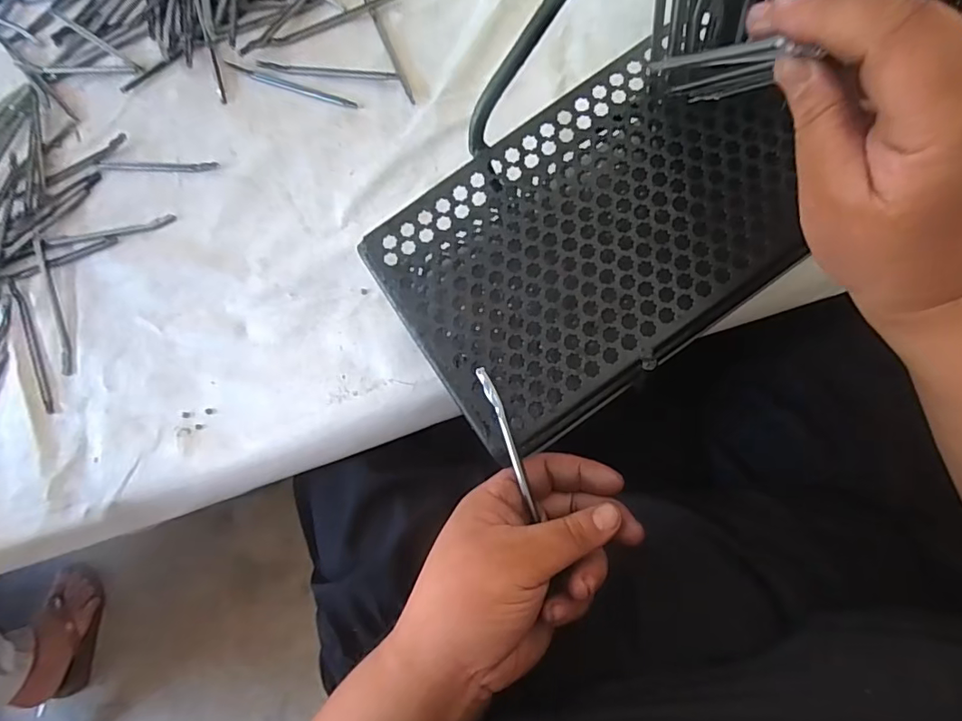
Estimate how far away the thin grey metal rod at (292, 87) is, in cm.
41.6
